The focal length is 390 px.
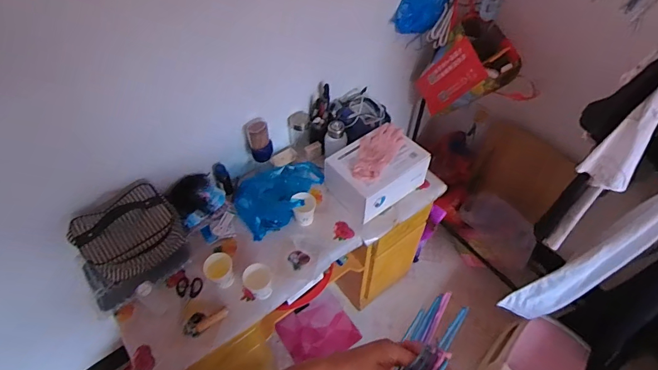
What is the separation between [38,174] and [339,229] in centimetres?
71.6

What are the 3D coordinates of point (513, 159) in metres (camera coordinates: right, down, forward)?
(0.729, -0.103, 1.578)

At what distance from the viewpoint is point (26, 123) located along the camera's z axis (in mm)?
571

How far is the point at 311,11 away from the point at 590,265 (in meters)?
1.038

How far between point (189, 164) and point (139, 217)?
0.222 meters

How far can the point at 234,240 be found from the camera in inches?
42.54

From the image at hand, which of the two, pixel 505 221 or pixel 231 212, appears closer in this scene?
pixel 231 212

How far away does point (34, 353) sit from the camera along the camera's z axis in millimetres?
1067

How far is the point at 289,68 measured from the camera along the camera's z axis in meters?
1.168

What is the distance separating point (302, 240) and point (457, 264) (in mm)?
922

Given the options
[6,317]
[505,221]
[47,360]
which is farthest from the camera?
[505,221]

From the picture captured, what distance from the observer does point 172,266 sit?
99.6cm

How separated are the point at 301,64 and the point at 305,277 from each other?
2.117ft

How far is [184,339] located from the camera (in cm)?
91.3

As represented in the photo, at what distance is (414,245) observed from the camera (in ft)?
4.613

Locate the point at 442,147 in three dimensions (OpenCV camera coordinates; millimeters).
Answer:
(473, -158, 1653)

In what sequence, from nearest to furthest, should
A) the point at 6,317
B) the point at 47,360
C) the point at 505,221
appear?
the point at 6,317 < the point at 47,360 < the point at 505,221

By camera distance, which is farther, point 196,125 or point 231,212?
point 231,212

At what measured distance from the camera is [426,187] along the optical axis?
1205 mm

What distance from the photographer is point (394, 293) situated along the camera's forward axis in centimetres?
163.6

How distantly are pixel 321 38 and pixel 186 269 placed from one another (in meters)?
0.802

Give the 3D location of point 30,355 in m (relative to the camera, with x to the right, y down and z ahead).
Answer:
(-0.848, 0.484, 1.064)

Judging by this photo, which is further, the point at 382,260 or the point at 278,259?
the point at 382,260
